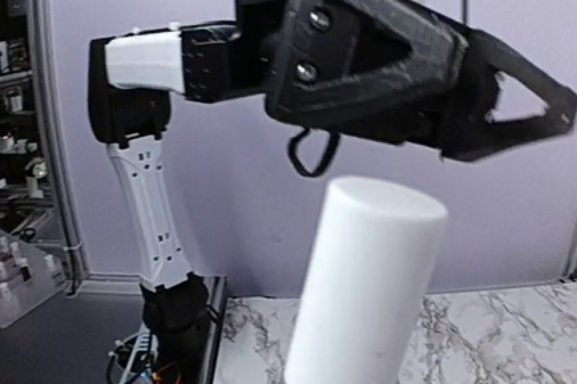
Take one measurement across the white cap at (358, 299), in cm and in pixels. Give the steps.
Real size ≈ 1.5 cm
Edges: (305, 285), (416, 316)
Size in pixels = √((416 - 305)² + (316 - 285)²) = 115 px
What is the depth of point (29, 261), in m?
0.739
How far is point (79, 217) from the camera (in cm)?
76.6
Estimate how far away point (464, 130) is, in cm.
21.3
